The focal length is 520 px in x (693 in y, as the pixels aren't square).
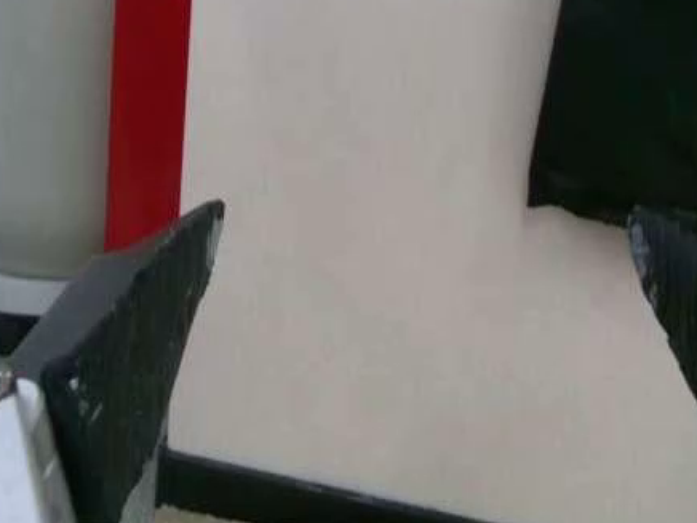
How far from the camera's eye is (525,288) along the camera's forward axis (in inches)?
20.54

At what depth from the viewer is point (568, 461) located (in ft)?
1.804

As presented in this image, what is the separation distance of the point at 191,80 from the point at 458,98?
274mm

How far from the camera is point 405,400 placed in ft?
1.847

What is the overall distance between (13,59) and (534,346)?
28.25 inches

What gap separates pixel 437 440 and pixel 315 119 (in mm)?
289

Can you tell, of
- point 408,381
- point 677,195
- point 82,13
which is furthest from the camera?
point 82,13

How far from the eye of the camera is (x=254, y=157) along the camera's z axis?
21.21 inches

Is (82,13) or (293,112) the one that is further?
(82,13)

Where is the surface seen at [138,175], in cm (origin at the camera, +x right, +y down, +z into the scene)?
(-26.6, -8.3, 66.8)

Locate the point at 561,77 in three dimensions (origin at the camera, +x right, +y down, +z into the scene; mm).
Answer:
(199, -128, 461)

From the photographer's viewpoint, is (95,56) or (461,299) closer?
(461,299)

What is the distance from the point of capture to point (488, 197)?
0.510m

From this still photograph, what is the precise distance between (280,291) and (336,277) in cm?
6.2

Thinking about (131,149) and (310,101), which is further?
(131,149)

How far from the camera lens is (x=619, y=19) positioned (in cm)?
43.9

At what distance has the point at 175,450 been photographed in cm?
61.4

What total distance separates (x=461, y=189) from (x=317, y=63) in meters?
0.173

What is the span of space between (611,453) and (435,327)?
21.6cm

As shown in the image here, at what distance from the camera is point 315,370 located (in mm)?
571

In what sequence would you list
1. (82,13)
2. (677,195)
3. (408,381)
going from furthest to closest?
(82,13), (408,381), (677,195)

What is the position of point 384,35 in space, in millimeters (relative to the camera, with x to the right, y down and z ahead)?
(36, -167, 497)

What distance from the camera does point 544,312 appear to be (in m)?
0.524
